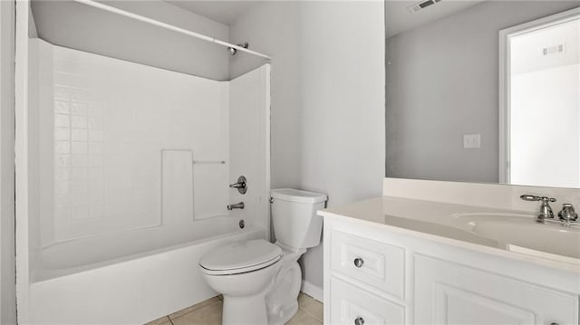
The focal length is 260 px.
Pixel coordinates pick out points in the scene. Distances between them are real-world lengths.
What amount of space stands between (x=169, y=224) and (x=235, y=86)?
1328 mm

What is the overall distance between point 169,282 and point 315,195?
1004 millimetres

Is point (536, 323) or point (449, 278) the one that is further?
point (449, 278)

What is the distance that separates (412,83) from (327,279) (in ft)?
3.16

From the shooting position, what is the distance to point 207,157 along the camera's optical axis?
2.40 metres

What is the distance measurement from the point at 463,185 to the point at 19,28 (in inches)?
77.5

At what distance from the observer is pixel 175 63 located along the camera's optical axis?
7.66 feet

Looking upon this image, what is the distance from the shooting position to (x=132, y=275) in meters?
1.40

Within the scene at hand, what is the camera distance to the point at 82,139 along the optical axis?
1.83 meters

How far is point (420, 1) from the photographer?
119 centimetres

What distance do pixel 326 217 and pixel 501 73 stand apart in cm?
85

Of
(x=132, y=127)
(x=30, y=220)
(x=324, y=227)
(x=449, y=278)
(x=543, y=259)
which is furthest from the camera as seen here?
(x=132, y=127)

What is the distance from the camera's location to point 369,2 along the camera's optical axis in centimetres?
137

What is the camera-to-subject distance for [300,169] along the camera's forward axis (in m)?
1.78

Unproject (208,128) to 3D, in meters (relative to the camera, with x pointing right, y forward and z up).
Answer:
(-0.76, 2.41, 0.32)

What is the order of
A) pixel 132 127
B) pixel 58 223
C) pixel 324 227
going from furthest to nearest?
pixel 132 127, pixel 58 223, pixel 324 227

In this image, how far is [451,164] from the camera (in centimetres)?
108

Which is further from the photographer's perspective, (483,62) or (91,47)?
(91,47)

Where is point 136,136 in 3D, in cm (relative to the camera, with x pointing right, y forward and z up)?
(-122, 205, 21)

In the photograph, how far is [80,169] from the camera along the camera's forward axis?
71.6 inches

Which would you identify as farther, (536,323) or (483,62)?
(483,62)

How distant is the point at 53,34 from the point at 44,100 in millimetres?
497

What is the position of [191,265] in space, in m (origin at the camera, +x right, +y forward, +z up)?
(-0.61, 1.60, -0.64)
